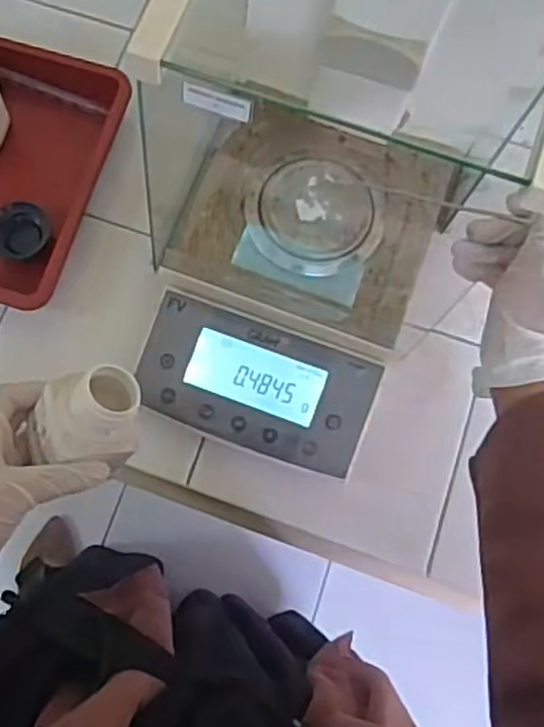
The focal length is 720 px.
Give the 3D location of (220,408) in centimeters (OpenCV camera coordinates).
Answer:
(-4.4, 3.7, 57.4)

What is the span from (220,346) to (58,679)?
0.282m

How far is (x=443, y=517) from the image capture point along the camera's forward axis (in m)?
0.602

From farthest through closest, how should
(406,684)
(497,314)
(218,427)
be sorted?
(406,684) > (218,427) > (497,314)

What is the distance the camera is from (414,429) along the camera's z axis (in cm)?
63.0

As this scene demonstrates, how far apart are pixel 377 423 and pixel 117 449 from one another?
266 mm

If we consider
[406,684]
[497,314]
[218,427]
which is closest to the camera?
[497,314]

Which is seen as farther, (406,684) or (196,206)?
(406,684)

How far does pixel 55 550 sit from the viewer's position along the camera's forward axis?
4.109ft

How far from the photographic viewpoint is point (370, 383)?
58.1 cm

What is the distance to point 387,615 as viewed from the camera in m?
1.227

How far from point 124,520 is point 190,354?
0.832 meters

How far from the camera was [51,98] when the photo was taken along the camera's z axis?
2.173ft

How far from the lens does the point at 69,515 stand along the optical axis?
1.294 meters

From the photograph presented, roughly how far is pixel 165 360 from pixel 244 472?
111mm

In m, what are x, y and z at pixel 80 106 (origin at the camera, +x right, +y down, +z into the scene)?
(-0.182, -0.238, 0.665)

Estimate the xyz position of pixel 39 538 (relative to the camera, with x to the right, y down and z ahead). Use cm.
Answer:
(-42.6, 31.8, 125.8)

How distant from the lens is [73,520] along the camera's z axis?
50.89 inches

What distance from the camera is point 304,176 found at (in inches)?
23.98

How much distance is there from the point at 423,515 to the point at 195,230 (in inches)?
11.66

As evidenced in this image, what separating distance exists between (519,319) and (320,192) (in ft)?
0.714
